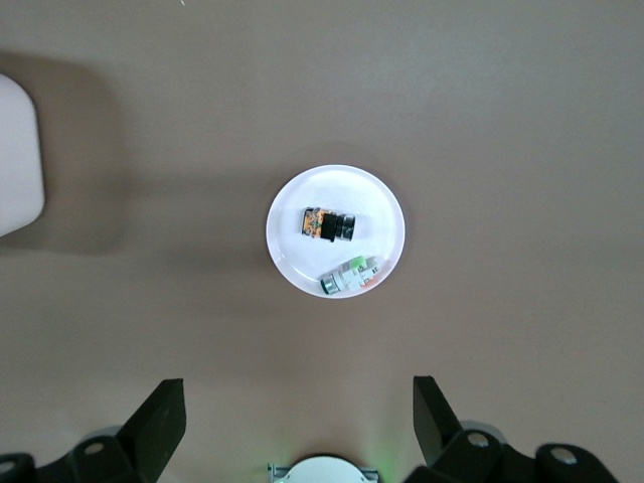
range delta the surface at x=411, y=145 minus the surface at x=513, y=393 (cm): -10.4
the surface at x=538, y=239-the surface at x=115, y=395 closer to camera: surface at x=538, y=239
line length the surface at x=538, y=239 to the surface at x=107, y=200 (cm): 59.5
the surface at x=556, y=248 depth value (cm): 53.0
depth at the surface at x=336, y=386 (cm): 61.0
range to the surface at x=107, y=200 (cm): 53.5
